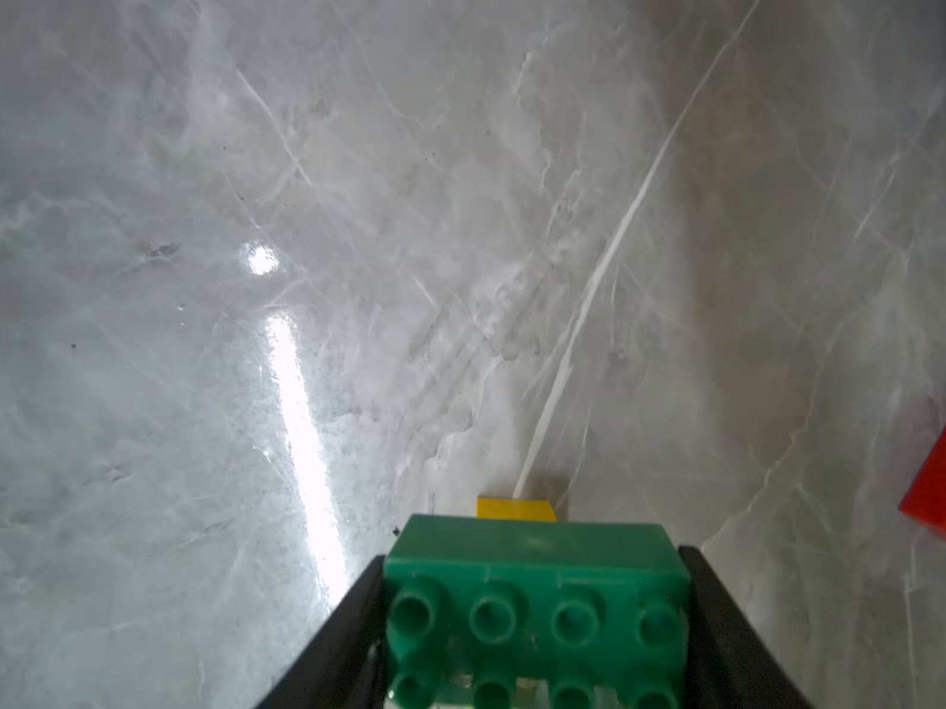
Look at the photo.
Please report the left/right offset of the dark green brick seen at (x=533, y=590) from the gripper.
Best guess: 0.4cm to the right.
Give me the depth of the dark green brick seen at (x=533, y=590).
Looks like 7.0cm.
